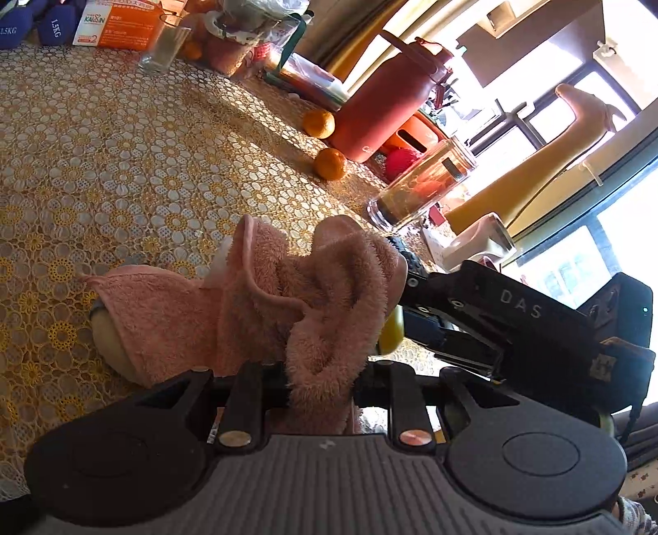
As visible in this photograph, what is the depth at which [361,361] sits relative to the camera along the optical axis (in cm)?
10.8

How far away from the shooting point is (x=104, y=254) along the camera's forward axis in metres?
0.179

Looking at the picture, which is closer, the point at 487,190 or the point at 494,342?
the point at 494,342

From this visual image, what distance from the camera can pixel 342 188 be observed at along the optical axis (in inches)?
17.74

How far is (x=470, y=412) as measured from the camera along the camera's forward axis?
0.213 feet

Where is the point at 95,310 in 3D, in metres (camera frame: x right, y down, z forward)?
(-0.134, 0.021, 0.142)

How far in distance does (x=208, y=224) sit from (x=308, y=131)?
29.4 centimetres

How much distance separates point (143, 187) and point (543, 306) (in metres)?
0.297

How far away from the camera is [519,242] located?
109.3 cm

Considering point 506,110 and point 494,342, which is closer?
point 494,342

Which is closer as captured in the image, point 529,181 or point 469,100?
point 529,181

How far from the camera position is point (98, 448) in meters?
0.046

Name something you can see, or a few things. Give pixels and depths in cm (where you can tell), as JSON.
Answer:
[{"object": "orange box", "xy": [123, 24]}, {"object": "tall red flask", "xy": [382, 107], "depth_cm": 44.6}, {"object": "pink terry towel", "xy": [263, 312]}, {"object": "lace tablecloth", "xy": [123, 164]}, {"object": "glass tea bottle", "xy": [419, 185]}, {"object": "glass tumbler", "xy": [164, 45]}]

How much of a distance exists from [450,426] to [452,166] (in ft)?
1.208

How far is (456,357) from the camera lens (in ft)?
0.653

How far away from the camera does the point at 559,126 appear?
1949 mm

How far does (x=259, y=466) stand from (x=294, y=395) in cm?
4.6

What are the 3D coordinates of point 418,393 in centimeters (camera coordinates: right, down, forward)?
(2.6, 3.3, 7.8)
